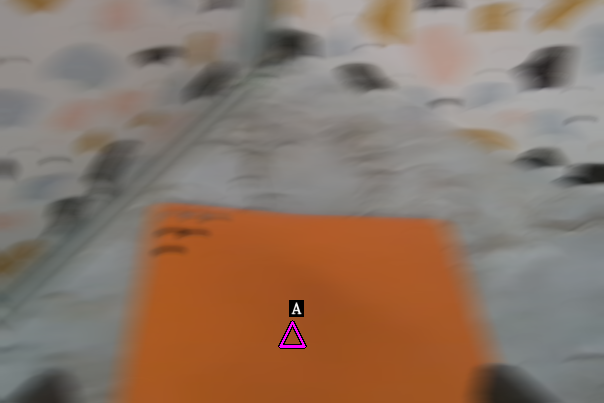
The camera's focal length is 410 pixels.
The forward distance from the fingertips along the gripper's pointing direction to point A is 14 cm.
